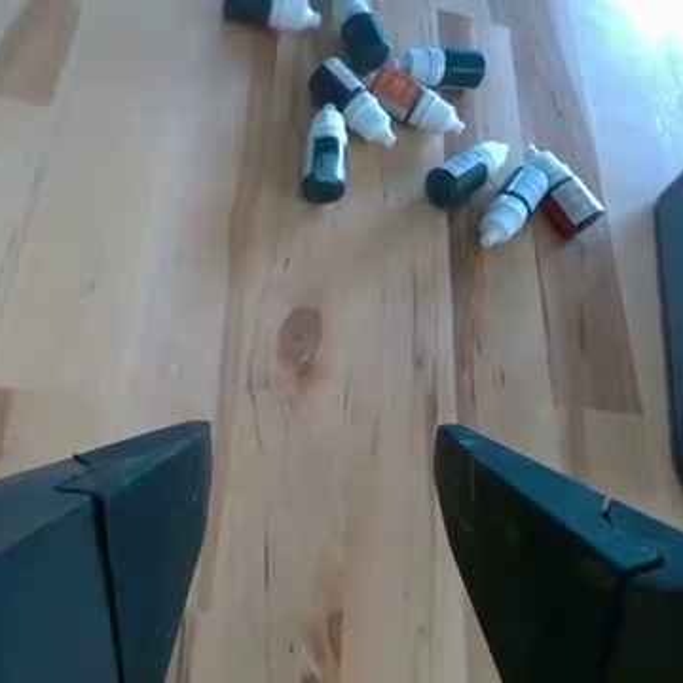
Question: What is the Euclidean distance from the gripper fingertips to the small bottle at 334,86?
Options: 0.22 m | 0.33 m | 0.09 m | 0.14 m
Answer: 0.22 m

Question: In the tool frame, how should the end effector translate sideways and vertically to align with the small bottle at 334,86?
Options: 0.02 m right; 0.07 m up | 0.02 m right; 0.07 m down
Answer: 0.02 m right; 0.07 m up

